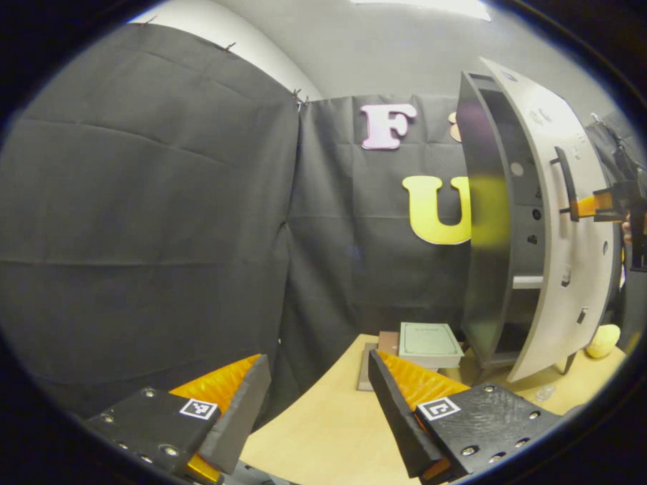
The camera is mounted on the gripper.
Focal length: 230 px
Operator: Give the depth of the spot at (x=140, y=270) relative to the camera. Reply in plain English.
Robot: Roughly 46 cm.
Operator: The spot at (x=271, y=200) nearer to the lens than the spot at (x=188, y=284)? Reply YES or NO.
Robot: NO.
Operator: Of the spot at (x=188, y=125) and the spot at (x=281, y=239), which one is farther from the camera? Reply in plain English.
Robot: The spot at (x=281, y=239) is farther.
Operator: Estimate the camera's range to the spot at (x=386, y=192). Reply in plain English.
Robot: 94 cm from the camera.
Operator: What depth would a depth sensor at the camera report for the spot at (x=310, y=182)? Reply in plain English.
Robot: The camera is 105 cm from the spot at (x=310, y=182).
Operator: Distance between the spot at (x=386, y=192) and the spot at (x=188, y=284) please
Reply in plain English.
Robot: roughly 86 cm
